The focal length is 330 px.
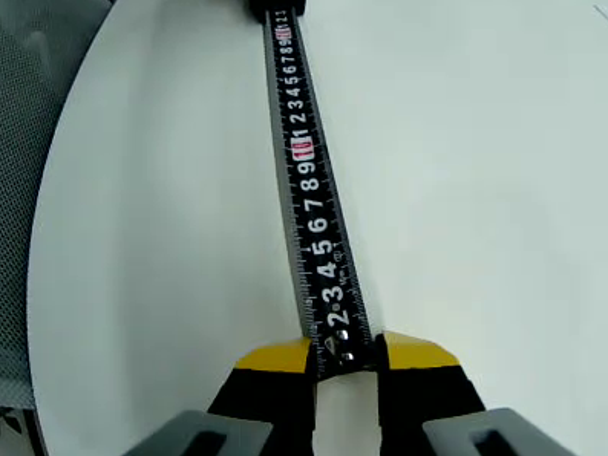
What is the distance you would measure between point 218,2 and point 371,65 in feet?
0.555

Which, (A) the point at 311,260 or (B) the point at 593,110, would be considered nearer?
(A) the point at 311,260

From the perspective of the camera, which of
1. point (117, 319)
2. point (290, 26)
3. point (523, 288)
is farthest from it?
point (290, 26)

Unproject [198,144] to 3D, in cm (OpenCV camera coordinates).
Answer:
(-6.2, -4.7, 17.8)

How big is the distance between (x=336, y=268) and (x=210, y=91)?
0.143 m

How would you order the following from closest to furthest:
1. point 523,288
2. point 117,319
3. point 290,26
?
point 523,288, point 117,319, point 290,26

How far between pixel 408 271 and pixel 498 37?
19.6cm

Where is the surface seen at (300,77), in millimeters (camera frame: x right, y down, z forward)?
(-3, -85, 171)

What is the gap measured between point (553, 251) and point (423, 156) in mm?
87

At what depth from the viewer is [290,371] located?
86mm

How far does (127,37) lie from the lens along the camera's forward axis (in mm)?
241

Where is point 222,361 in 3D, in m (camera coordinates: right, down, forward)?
(-0.037, 0.061, 0.136)

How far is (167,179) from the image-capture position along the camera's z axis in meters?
0.173

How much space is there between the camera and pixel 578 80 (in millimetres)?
162

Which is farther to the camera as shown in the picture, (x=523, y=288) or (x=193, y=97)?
(x=193, y=97)

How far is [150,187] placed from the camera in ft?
0.567

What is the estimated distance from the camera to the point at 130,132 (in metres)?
0.191

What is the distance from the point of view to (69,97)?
0.731ft

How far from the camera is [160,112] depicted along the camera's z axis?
0.193m

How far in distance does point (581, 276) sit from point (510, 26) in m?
0.204

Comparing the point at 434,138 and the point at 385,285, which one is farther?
the point at 434,138

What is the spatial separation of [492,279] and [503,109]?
0.106 m

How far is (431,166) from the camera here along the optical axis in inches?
6.08
